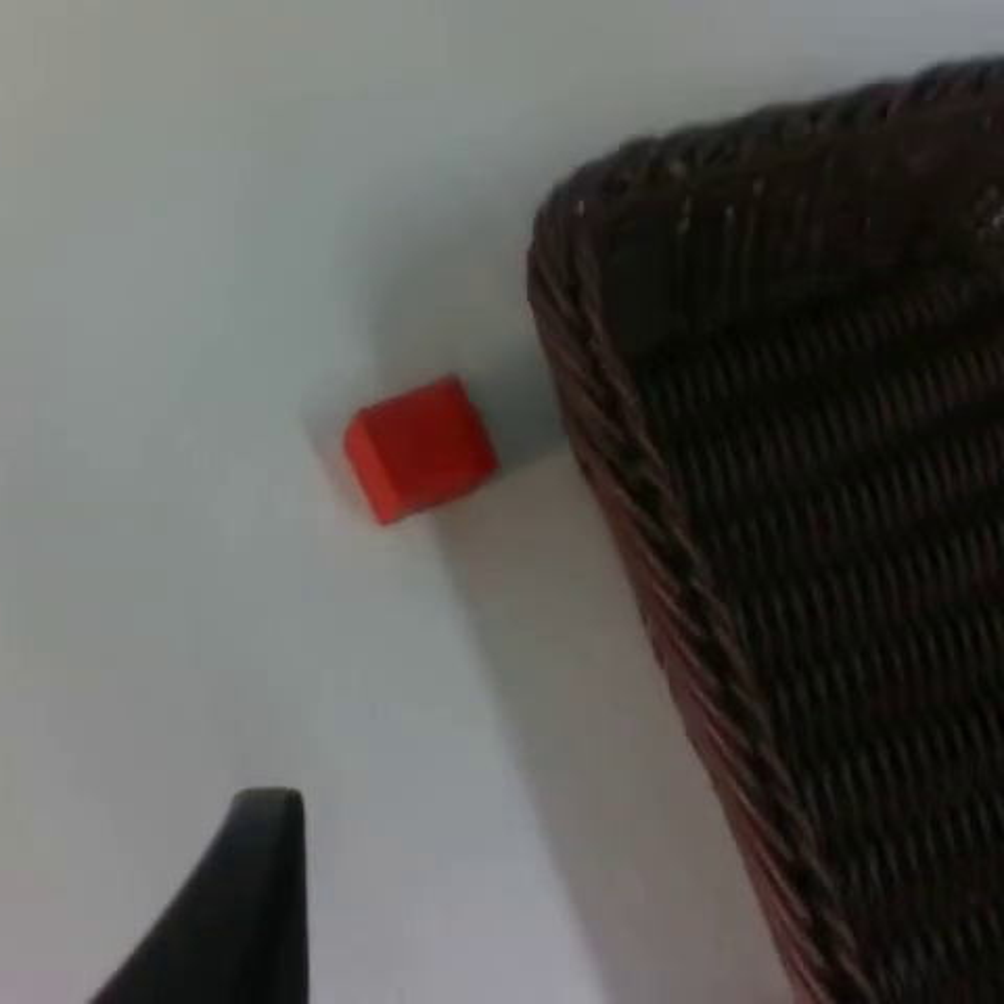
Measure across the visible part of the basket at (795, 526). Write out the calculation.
Real span: about 19.6 cm
Edge pixels: (765, 109), (765, 919)
Apparent span = 919 - 109 = 810 px
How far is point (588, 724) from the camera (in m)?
0.34
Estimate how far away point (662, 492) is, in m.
0.30
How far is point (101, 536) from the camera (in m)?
0.34
